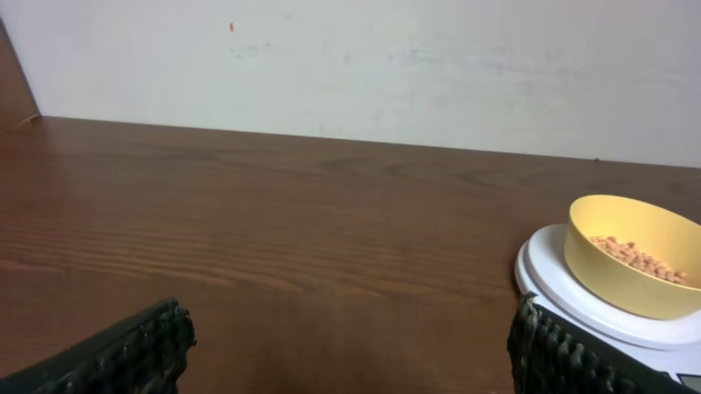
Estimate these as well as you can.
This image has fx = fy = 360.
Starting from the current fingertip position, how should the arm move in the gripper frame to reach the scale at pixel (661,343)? Looks like 22.0 cm to the right, 13.2 cm down and 11.0 cm forward.
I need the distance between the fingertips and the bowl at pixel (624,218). Estimated at 34.5 cm.
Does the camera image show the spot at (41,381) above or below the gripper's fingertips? In the camera image, the spot at (41,381) is below the gripper's fingertips.
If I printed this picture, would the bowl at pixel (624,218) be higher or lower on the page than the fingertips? The bowl at pixel (624,218) is higher in the picture.
